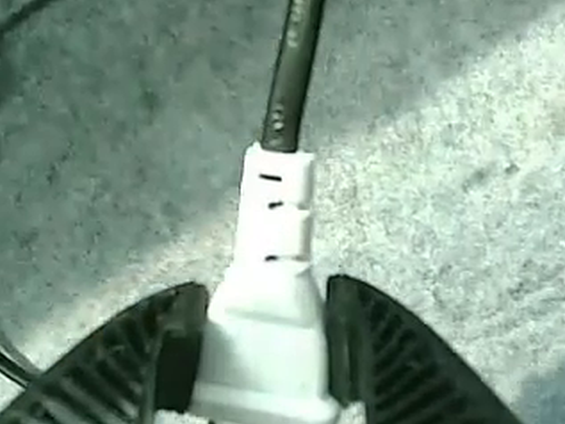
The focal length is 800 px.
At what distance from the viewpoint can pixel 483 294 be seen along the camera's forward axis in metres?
0.216

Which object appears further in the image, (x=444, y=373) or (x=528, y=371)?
(x=528, y=371)

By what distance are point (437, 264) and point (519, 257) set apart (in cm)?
2.2

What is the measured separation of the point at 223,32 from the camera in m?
0.233

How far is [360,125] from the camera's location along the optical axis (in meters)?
0.224

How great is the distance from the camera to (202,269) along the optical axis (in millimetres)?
235

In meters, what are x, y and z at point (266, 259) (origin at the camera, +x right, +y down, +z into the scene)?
(-0.002, 0.007, 0.120)

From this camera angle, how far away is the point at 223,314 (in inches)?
4.70

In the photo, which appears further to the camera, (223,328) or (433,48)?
(433,48)

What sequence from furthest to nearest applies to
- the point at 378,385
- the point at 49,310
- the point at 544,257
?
the point at 49,310 → the point at 544,257 → the point at 378,385

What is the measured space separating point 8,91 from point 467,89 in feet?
0.461

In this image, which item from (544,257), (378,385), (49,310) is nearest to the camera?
(378,385)

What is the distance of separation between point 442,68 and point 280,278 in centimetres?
11.9

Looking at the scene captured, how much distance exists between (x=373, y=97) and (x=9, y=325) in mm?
130

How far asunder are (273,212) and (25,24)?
162 millimetres

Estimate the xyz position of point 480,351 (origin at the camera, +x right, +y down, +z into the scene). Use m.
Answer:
(0.053, 0.037, 0.217)

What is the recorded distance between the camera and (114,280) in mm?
242

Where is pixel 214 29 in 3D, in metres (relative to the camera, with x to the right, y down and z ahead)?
(-0.020, -0.054, 0.234)

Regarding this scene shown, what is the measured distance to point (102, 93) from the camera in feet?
0.797

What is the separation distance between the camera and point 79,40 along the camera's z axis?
24.5 centimetres

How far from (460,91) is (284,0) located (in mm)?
57

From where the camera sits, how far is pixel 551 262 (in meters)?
0.212

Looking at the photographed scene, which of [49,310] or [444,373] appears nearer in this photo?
[444,373]
